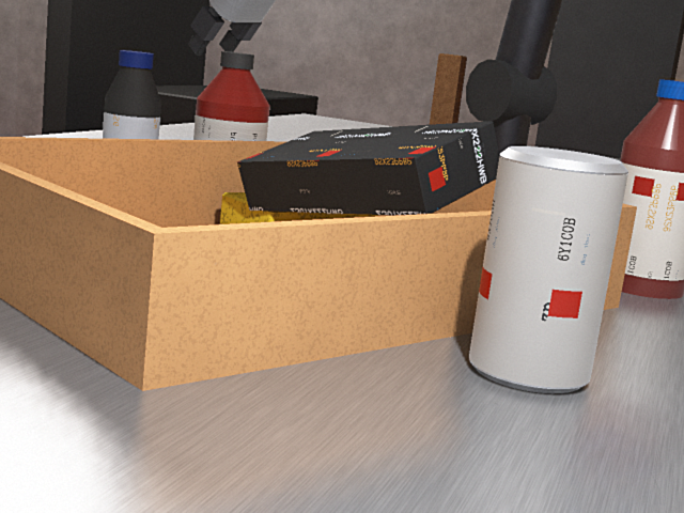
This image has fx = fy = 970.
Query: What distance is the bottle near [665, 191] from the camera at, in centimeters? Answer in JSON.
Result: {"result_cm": 74.3}
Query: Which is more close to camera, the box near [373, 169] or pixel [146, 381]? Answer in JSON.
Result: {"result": "pixel [146, 381]"}
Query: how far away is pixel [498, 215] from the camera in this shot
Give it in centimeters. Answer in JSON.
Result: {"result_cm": 51.1}
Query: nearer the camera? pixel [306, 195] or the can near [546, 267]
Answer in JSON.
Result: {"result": "can near [546, 267]"}
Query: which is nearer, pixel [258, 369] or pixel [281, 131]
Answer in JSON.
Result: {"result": "pixel [258, 369]"}
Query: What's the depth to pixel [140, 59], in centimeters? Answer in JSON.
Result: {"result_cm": 85.1}
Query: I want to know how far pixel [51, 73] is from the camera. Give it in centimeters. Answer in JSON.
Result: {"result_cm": 250.2}
